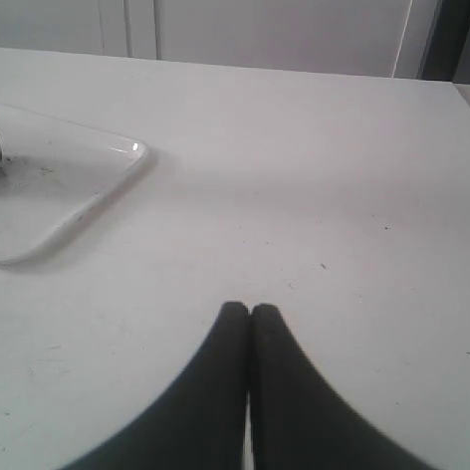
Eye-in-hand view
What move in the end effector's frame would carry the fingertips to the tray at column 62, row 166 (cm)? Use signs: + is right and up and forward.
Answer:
(-16.6, -4.7, 33.5)
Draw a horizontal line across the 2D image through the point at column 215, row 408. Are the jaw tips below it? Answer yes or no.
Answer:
no
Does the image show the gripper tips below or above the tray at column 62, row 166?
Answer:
below
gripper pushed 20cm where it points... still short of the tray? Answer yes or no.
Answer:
yes
